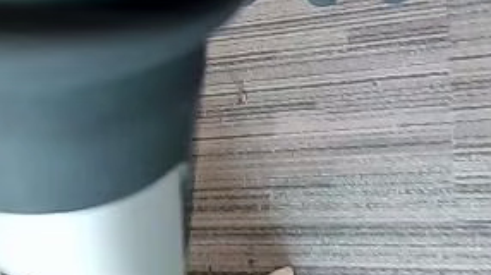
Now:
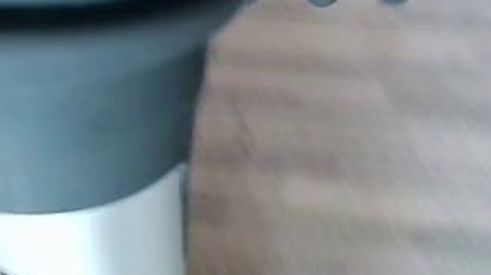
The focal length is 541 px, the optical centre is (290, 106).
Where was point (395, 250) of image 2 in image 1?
[379, 182]
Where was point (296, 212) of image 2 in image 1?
[301, 163]
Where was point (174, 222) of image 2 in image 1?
on the gripper
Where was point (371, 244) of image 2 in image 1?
[360, 180]
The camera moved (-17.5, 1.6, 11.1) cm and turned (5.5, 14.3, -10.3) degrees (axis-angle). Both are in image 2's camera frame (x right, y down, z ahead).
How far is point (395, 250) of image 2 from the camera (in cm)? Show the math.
Same point in image 1: (379, 182)
Lens distortion: small
Without the rotation = (379, 182) rotated by (-5.5, -14.3, 10.3) degrees = (224, 238)
Disparity in x = 224 - 395 = -171 px
Pixels from centre = 224 - 290 = -66 px
Depth = (focal length * move right - pixels from centre * move ahead) / disparity = (541 * (-17.5) - (-66) * 11.1) / (-171) = (-9467.5 - (-732.6)) / (-171) = -8734.9 / (-171) = 51.1 cm
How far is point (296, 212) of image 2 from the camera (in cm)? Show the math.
Same point in image 1: (301, 163)
Lens distortion: small
Without the rotation = (301, 163) rotated by (-5.5, -14.3, 10.3) degrees = (148, 207)
Disparity in x = 148 - 296 = -148 px
Pixels from centre = 148 - 290 = -142 px
Depth = (focal length * move right - pixels from centre * move ahead) / disparity = (541 * (-17.5) - (-142) * 11.1) / (-148) = (-9467.5 - (-1576.2)) / (-148) = -7891.3 / (-148) = 53.3 cm
